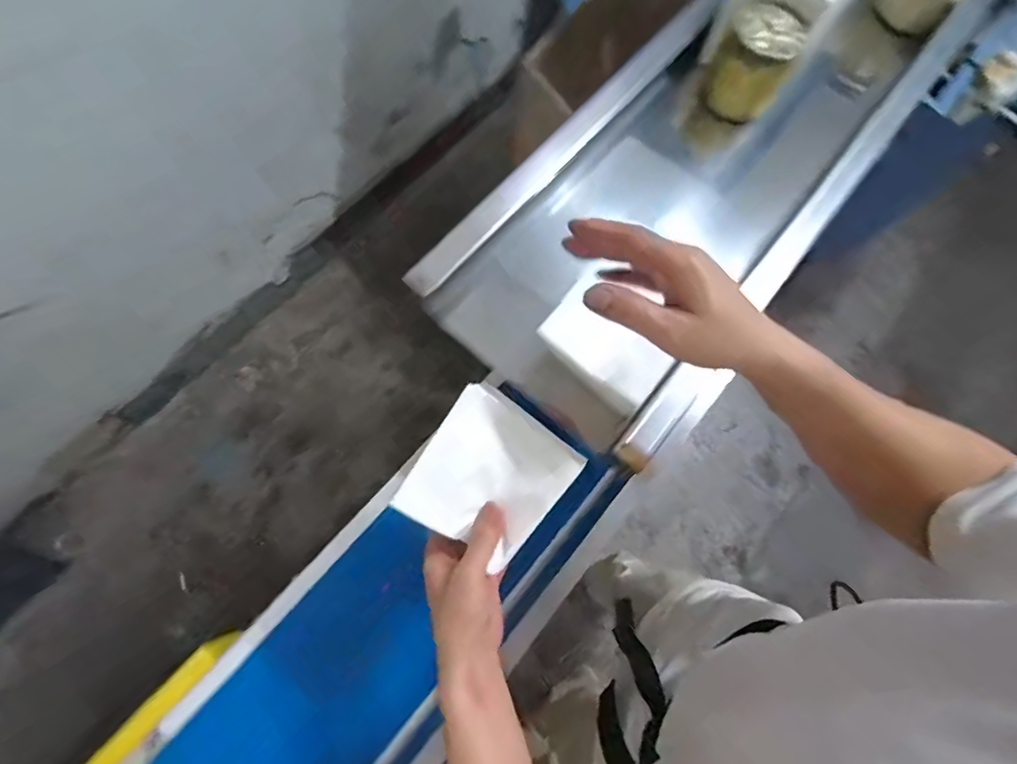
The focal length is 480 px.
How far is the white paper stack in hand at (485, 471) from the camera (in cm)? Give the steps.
Opposite edges: (518, 405), (432, 531)
Actual span ≈ 12.6 cm
Apparent span = √((518 - 432)² + (531 - 405)²) = 153 px
Depth = focal length · actual span / apparent span = 480 · 12.6 / 153 = 39.5 cm
